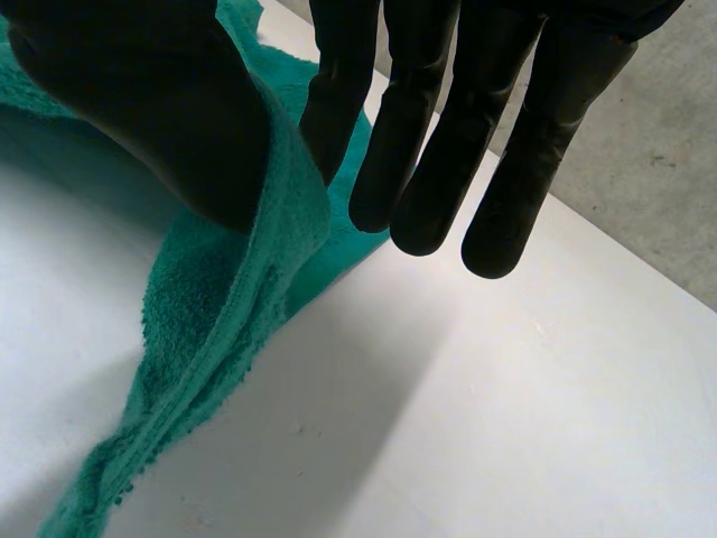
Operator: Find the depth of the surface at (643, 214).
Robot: 56.7 centimeters.
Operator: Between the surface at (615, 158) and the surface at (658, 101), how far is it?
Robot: 7.6 centimeters.
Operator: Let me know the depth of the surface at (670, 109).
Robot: 51.6 centimeters.
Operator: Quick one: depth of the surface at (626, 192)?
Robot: 56.7 centimeters.
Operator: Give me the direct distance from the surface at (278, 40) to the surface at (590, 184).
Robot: 45.5 centimeters.
